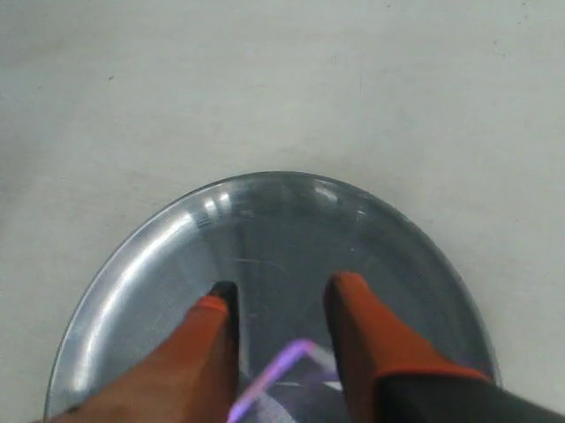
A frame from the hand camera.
Tell me the distance from the viewpoint to the kinked stick. Give it in cm. No need to be exact. Just the number.
26
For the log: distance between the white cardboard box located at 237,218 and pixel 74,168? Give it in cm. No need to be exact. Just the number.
can't see any white cardboard box
is pixel 380,325 behind pixel 435,148 depth-wise
Yes or no?
no
Give the pixel coordinates of the plate.
131,256
